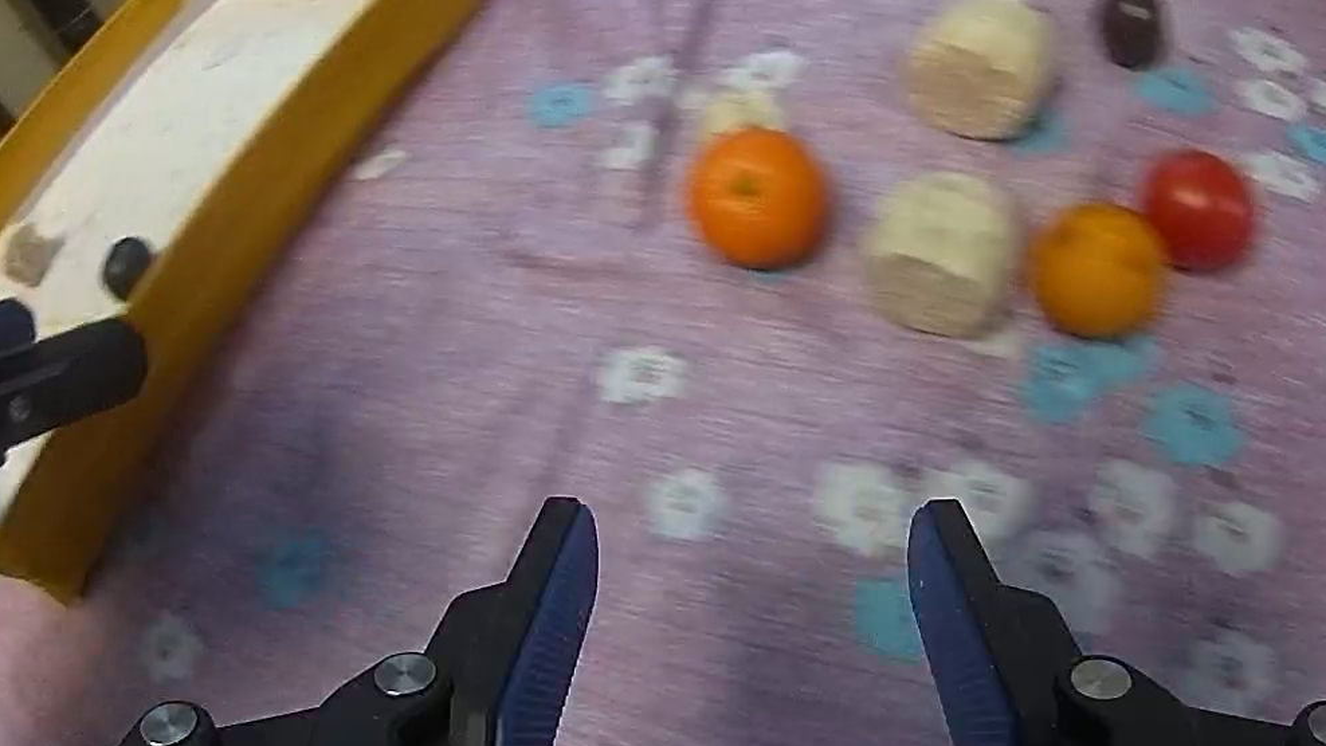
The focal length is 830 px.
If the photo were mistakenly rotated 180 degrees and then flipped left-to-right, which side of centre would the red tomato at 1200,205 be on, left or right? Right.
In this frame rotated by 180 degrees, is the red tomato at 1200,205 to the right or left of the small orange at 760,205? Left.
